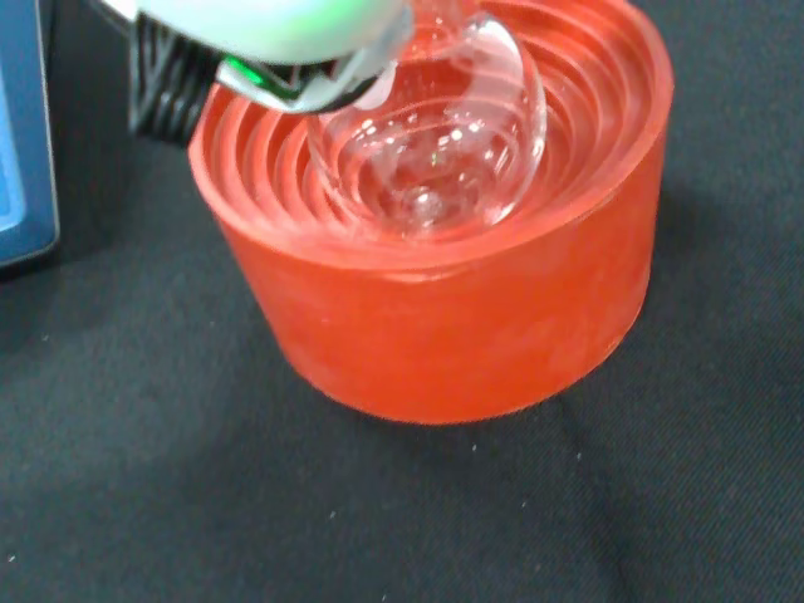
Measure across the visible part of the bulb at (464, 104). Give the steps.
Actual span ~ 4.5 cm
Edges: (365, 215), (519, 44)
Span in pixels = sqrt((519 - 365)**2 + (215 - 44)**2) = 230 px
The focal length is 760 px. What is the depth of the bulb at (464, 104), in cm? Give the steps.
Distance from the camera = focal length * actual span / span in pixels = 760 * 4.5 / 230 = 14.9 cm
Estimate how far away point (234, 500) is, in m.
0.158
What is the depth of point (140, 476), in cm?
16.5
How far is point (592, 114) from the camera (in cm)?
15.6
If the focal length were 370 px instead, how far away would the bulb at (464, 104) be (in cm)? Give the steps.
Distance from the camera = focal length * actual span / span in pixels = 370 * 4.5 / 230 = 7.2 cm
